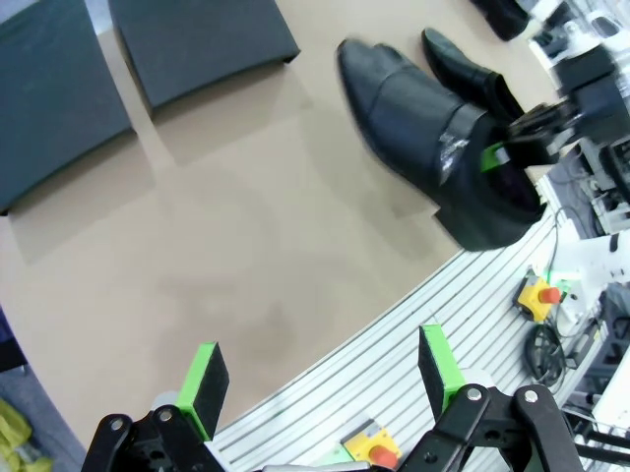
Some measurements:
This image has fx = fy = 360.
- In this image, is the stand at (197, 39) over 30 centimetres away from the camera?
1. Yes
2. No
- 1
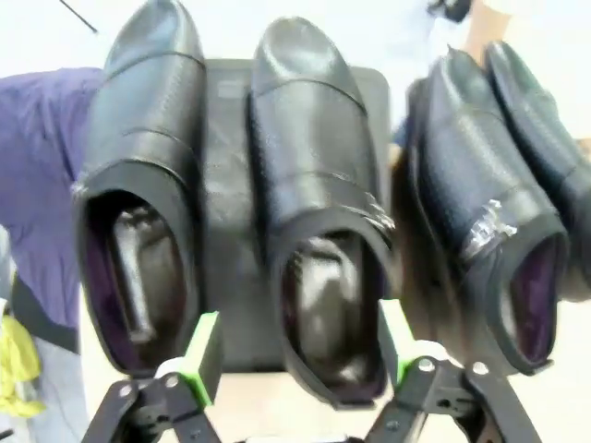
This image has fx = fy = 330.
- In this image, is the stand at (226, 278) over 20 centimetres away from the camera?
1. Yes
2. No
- 1
